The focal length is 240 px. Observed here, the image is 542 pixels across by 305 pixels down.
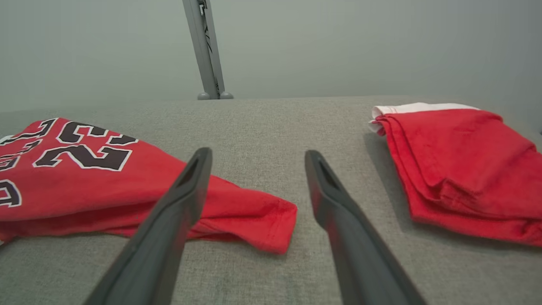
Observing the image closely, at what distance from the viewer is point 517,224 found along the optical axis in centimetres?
17.3

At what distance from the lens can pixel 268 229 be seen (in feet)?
0.60

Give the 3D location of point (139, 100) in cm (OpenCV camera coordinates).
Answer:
(-41.7, -16.4, 72.8)

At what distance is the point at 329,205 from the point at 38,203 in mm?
226

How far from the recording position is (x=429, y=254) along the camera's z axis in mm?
184

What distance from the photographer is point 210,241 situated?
0.644ft

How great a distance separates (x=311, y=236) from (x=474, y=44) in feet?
2.23

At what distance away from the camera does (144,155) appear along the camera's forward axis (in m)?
0.23

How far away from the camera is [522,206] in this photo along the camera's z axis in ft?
0.57

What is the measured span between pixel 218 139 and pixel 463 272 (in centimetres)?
26.6

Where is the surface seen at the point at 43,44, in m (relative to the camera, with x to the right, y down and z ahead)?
(-0.664, -0.314, 0.628)

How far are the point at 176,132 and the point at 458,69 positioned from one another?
2.305ft

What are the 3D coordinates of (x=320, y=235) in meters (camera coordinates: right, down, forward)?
(0.040, 0.067, 0.197)

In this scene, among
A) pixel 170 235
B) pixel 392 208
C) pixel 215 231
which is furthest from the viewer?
pixel 392 208

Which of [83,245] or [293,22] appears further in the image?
[293,22]

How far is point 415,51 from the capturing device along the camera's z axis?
589 millimetres

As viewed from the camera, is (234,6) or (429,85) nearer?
(234,6)

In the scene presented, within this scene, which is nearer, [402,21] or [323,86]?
[402,21]

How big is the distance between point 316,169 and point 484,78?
0.78 metres

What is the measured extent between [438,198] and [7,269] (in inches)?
13.89

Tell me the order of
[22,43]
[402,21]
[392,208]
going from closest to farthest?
[392,208] → [402,21] → [22,43]

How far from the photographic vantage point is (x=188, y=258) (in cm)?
18.7

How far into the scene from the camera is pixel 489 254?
0.18 metres
